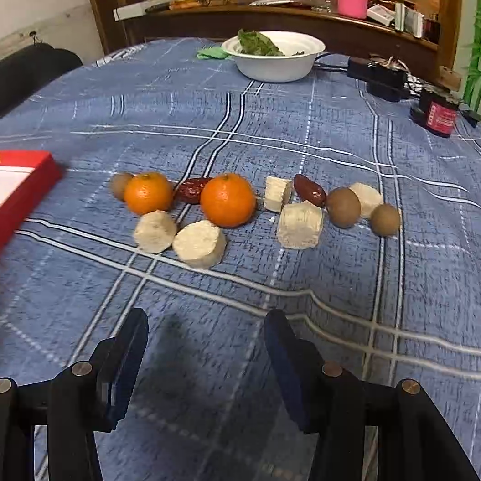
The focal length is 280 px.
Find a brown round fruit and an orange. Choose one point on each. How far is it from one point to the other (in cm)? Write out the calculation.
Brown round fruit: pixel (343, 205), depth ≈ 15.7 cm
Orange: pixel (227, 197), depth ≈ 16.0 cm
Gap in the image plane ≈ 7.3 cm
Depth gap = 16.0 − 15.7 = 0.3 cm
Distance = √(gap in the image plane² + depth gap²) = √(7.3² + 0.3²) = 7.3 cm
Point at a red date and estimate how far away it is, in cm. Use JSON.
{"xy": [311, 191], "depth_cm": 17.3}
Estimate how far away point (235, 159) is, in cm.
21.9
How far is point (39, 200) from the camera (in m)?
0.22
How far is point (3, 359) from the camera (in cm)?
13.3
